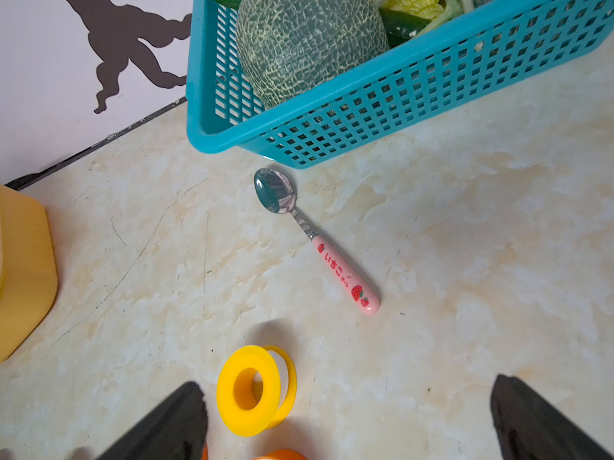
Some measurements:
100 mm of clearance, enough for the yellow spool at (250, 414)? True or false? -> true
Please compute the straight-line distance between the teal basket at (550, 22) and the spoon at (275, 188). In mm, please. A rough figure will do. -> 240
